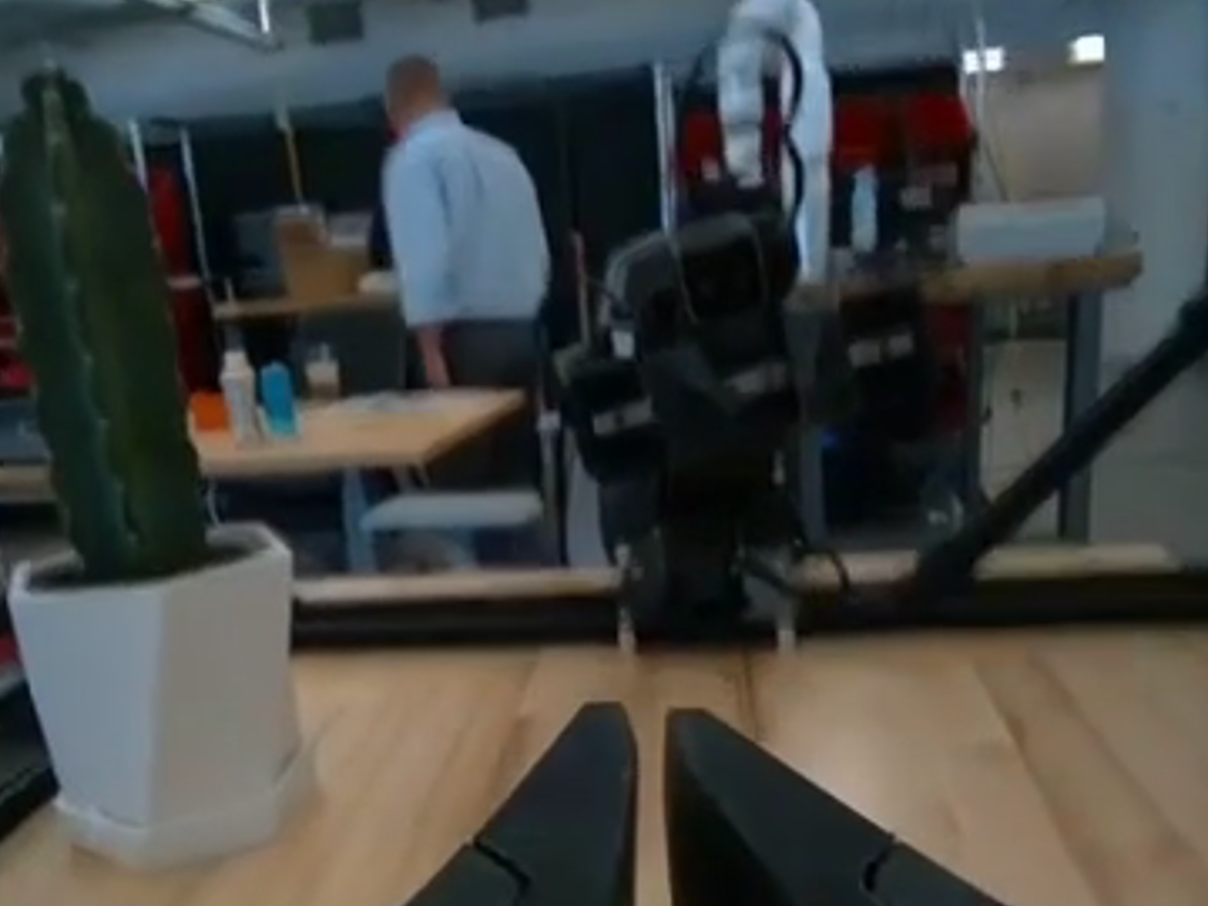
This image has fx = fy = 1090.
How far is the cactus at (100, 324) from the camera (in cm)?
48.0
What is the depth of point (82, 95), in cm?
47.1
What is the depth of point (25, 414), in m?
2.239
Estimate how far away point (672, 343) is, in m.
0.562
